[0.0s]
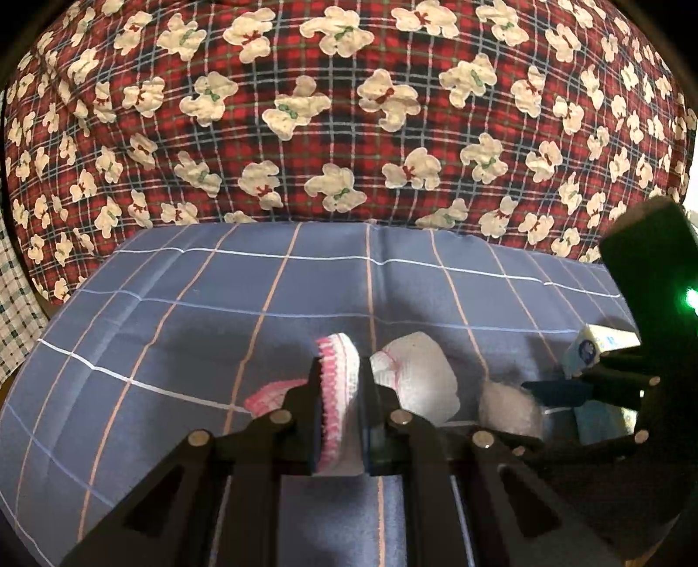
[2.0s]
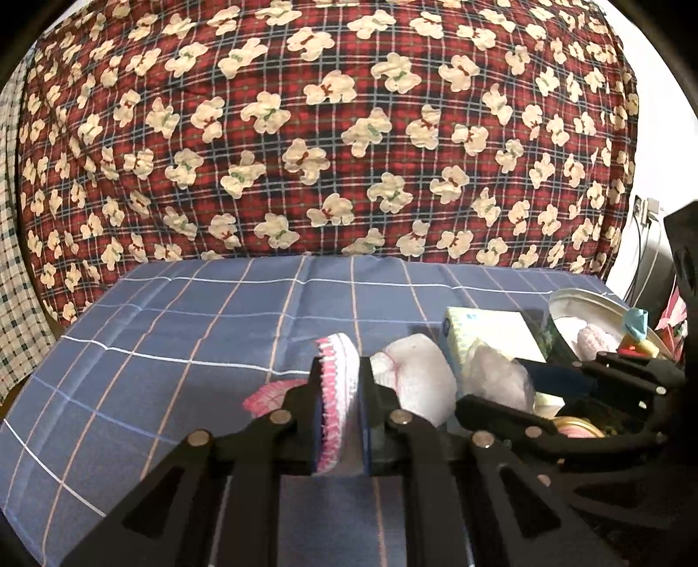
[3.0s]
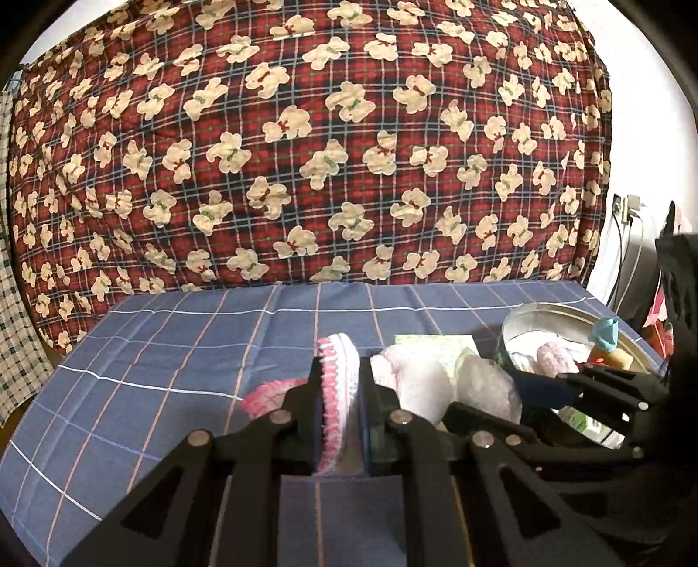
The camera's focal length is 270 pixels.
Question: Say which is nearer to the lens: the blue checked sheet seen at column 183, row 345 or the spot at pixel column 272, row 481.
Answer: the spot at pixel column 272, row 481

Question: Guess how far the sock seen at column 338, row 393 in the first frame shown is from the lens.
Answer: ~0.094 meters

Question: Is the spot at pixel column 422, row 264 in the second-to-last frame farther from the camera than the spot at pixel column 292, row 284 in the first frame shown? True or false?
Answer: true

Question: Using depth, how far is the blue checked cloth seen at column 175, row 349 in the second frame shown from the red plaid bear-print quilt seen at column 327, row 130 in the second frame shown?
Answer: ~0.360 meters

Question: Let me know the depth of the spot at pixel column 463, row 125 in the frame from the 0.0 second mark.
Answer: ~0.246 meters

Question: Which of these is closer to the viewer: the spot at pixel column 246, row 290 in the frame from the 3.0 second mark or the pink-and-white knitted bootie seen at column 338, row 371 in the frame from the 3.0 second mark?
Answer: the pink-and-white knitted bootie seen at column 338, row 371 in the frame from the 3.0 second mark

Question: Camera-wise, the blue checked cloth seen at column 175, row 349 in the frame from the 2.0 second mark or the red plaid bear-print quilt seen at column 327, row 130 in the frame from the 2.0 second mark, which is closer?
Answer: the blue checked cloth

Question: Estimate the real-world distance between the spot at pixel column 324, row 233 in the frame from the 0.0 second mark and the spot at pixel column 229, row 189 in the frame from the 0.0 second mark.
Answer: ~0.146 meters

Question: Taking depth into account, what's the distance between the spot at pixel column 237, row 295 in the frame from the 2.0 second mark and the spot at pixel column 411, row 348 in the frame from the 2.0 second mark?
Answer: ~0.291 meters

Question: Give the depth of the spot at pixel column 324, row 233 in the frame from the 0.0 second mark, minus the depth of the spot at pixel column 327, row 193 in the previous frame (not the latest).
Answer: -0.079 meters

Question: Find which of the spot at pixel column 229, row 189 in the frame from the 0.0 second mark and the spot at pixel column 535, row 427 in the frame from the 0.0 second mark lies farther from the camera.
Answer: the spot at pixel column 229, row 189 in the frame from the 0.0 second mark

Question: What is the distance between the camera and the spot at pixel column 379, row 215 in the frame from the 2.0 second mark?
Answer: ~0.433 meters

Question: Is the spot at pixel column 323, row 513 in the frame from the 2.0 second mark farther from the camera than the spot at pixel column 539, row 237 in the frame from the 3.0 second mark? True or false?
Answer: false

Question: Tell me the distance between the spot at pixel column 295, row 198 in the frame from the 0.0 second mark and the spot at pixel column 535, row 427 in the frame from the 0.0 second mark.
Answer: ~0.345 meters

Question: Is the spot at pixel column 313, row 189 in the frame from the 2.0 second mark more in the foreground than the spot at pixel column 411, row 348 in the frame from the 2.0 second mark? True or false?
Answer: false

